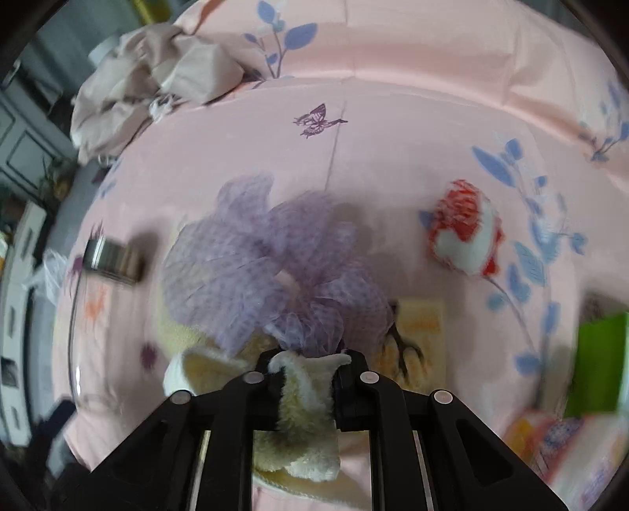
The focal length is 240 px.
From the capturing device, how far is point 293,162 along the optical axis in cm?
20.5

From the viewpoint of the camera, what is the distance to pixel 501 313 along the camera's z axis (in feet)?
0.44

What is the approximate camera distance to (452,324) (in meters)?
0.14

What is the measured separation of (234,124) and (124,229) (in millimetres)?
182

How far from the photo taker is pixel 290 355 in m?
0.08

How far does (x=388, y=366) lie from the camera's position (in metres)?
0.12

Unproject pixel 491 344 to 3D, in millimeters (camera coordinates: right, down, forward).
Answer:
(125, 53, 130)

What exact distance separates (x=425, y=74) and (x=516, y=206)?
23.6cm

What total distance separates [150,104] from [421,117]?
0.41 meters

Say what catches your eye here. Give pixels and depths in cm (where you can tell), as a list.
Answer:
- purple mesh pouf (271, 263)
- pink tablecloth (393, 138): 19.9 cm
- yellow-and-white towel (303, 409)
- red-and-white knitted ball (464, 232): 13.1 cm

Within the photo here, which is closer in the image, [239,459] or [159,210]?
[239,459]

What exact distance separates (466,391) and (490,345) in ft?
0.12

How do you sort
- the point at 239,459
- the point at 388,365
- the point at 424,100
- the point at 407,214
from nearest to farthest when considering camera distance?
1. the point at 239,459
2. the point at 388,365
3. the point at 407,214
4. the point at 424,100

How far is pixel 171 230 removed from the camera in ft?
0.67

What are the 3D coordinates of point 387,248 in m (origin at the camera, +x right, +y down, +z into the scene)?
(0.053, -0.014, 0.165)

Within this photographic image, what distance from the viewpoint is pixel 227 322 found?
8.2 centimetres

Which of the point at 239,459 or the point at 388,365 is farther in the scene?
the point at 388,365

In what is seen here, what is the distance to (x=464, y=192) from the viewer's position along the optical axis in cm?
13.7
